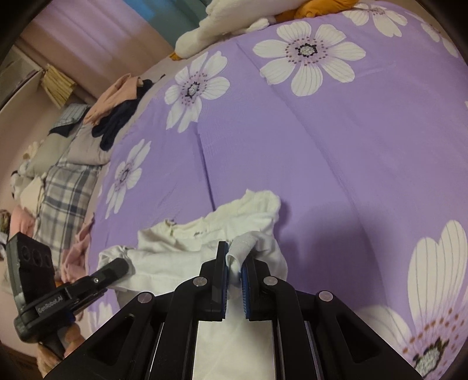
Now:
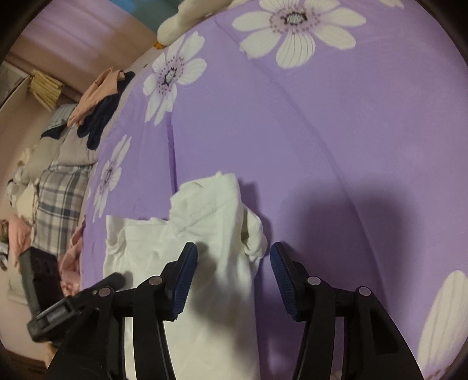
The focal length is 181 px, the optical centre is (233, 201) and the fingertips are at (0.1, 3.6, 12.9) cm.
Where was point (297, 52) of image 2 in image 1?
[308, 82]
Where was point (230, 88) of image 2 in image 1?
[252, 108]
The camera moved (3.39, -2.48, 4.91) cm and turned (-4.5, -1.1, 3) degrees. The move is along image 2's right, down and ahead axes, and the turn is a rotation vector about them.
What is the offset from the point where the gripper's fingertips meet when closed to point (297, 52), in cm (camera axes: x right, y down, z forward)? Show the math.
In image 1: (308, 82)
Lens distortion: too large to triangulate
Depth ≈ 16.6 cm
Right of the camera ≈ 8.3 cm
Down from the camera ≈ -19.5 cm
Offset = (right, down, depth) − fingertips = (8.3, -19.5, 16.6) − (0.1, 3.6, 12.9) = (8.2, -23.1, 3.7) cm
Would the fingertips close on that exact spot? no
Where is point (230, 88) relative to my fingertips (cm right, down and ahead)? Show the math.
In image 1: (252, 108)
Lens distortion: too large to triangulate
Depth ≈ 21.4 cm
Right of the camera ≈ -0.5 cm
Down from the camera ≈ -15.4 cm
Offset = (right, down, depth) − fingertips = (-0.5, -15.4, 21.4) − (0.1, 3.6, 12.9) = (-0.6, -19.0, 8.5) cm
Would the fingertips close on that exact spot? no
